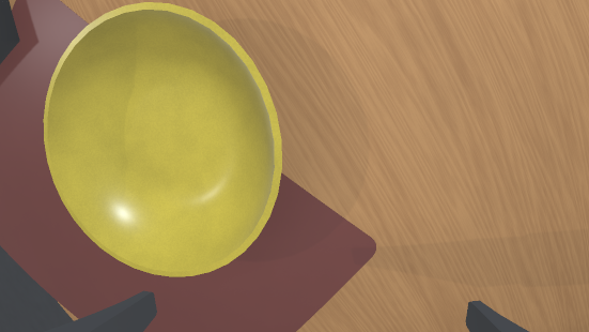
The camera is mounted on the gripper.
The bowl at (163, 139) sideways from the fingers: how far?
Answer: left: 7.8 cm
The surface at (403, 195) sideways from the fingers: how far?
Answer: right: 4.3 cm
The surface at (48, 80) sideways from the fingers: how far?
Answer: left: 16.1 cm
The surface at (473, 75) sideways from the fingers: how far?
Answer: right: 7.5 cm
